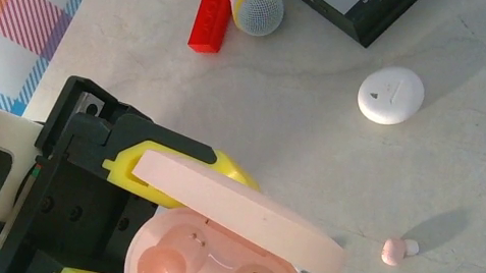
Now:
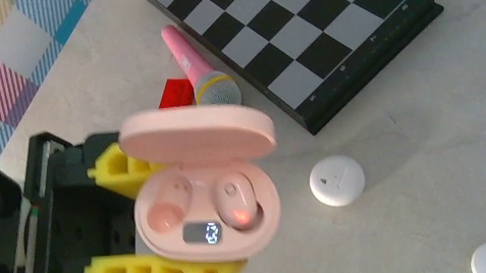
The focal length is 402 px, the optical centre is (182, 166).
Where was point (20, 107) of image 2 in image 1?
[55, 39]
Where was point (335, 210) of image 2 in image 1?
[386, 128]
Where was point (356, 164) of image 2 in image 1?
[414, 76]
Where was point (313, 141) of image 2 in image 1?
[364, 54]
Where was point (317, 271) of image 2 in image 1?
[361, 196]
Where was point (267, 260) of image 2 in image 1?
[306, 184]
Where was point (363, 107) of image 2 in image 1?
[427, 11]
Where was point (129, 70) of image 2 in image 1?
out of view
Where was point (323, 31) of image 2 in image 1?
out of view
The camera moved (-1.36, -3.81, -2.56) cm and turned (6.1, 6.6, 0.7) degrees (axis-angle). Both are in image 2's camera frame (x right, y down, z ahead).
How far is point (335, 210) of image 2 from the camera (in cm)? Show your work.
Match in image 1: (386, 128)
Lens distortion: small
Without the rotation = (386, 128) rotated by (-6.1, -6.6, -0.7) degrees = (330, 170)
Shift in y = 170 − 210 = -40 px
Pixels from centre = 170 − 166 = 4 px
Depth = (focal length × move down − pixels from centre × move ahead) ÷ shift = (402 × (-3.81) − 4 × (-2.56)) ÷ (-40) = (-1531.62 − (-10.24)) ÷ (-40) = -1521.38 ÷ (-40) = 38.0 cm
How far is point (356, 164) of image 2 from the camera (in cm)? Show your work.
Match in image 1: (414, 76)
Lens distortion: small
Without the rotation = (414, 76) rotated by (-6.1, -6.6, -0.7) degrees = (352, 121)
Shift in y = 121 − 164 = -43 px
Pixels from centre = 121 − 166 = -45 px
Depth = (focal length × move down − pixels from centre × move ahead) ÷ shift = (402 × (-3.81) − (-45) × (-2.56)) ÷ (-43) = (-1531.62 − 115.2) ÷ (-43) = -1646.82 ÷ (-43) = 38.3 cm
